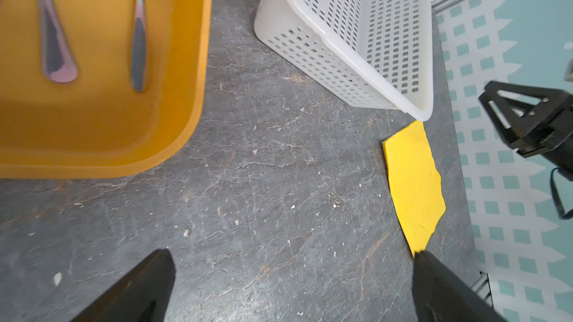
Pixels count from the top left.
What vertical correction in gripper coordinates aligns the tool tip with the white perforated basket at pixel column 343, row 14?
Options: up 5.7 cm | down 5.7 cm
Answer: up 5.7 cm
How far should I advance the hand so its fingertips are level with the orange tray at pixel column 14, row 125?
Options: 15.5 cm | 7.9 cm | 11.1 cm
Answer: 7.9 cm
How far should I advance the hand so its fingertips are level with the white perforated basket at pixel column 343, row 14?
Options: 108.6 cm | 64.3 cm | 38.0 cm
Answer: 38.0 cm
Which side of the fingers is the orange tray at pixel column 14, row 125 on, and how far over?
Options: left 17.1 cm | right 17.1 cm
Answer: left 17.1 cm
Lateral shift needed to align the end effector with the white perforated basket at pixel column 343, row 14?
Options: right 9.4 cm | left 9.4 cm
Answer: right 9.4 cm
